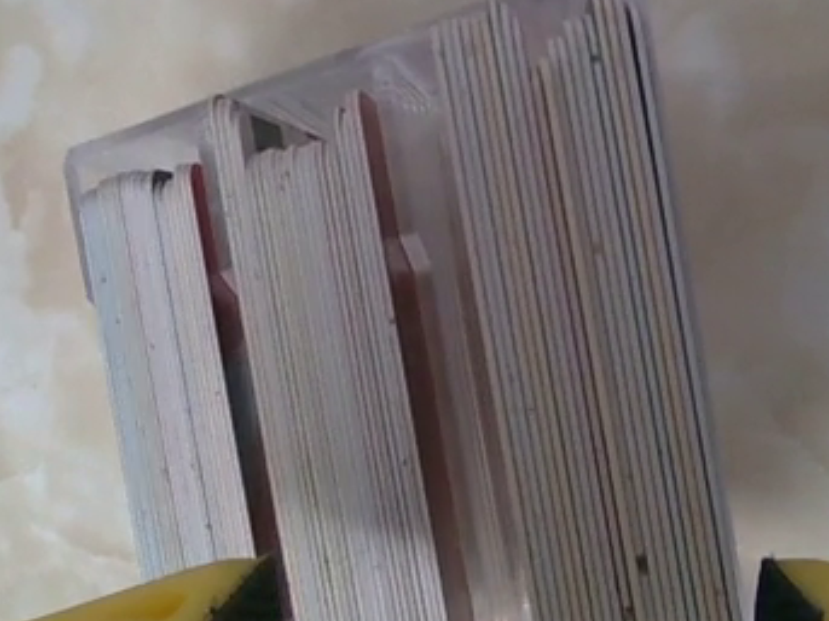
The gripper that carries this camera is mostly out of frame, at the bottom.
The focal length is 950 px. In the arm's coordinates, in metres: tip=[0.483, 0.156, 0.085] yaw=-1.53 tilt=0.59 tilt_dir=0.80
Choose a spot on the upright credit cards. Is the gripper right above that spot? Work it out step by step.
Upright credit cards: pixel (559, 337)
Going straight down, the gripper lands at: (526, 599)
Gap right in the picture ≈ 0.004 m
Gap up in the picture ≈ 0.026 m
Picture right, in the arm's axes = (cos(yaw), sin(yaw)) = (cos(-1.53), sin(-1.53)) = (0.041, -0.999)
Picture up, in the arm's axes = (-sin(yaw), cos(yaw)) = (0.999, 0.041)
Move = gap right × picture right + gap up × picture up = 0.004 × (0.041, -0.999) + 0.026 × (0.999, 0.041) = (0.026, -0.003) m
New position = tip + move = (0.483, 0.156) + (0.026, -0.003) = (0.509, 0.153) m
Length of the move = √(0.026² + (-0.003)²) = 0.026 m
Lined up (within 0.02 m)? 0.026 ≥ 0.02, so no
